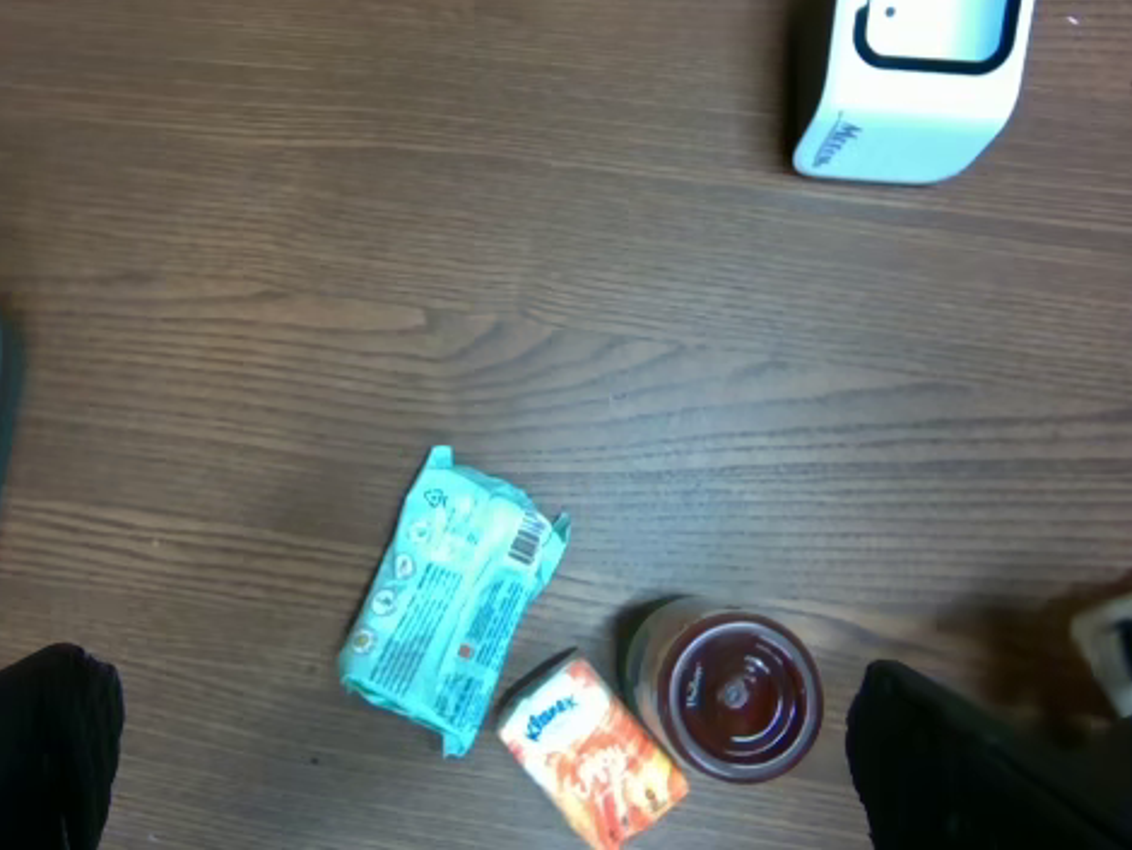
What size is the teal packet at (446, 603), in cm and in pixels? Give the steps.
Physical size ≈ 11.4 cm
Opposite edges: (396, 710), (505, 482)
Size in pixels = √((505 − 396)² + (710 − 482)²) = 253 px
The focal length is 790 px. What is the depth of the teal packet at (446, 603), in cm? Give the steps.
Depth = focal length × physical size / size in pixels = 790 × 11.4 / 253 = 35.6 cm
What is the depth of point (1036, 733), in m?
0.371
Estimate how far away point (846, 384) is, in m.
0.399
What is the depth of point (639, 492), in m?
0.390
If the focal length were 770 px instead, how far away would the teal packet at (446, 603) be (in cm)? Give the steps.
Depth = focal length × physical size / size in pixels = 770 × 11.4 / 253 = 34.7 cm
